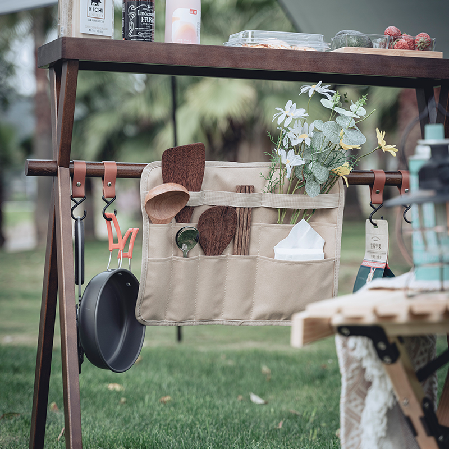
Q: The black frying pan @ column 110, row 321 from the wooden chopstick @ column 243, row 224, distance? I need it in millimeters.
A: around 305 millimeters
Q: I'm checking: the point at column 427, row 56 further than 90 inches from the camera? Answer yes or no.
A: no
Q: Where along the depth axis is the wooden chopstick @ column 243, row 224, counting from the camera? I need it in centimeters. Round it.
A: around 141 centimeters
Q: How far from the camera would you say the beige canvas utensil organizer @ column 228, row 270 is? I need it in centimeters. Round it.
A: around 141 centimeters
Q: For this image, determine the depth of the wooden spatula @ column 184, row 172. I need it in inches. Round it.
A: around 54 inches
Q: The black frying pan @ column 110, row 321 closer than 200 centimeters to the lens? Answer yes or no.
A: yes
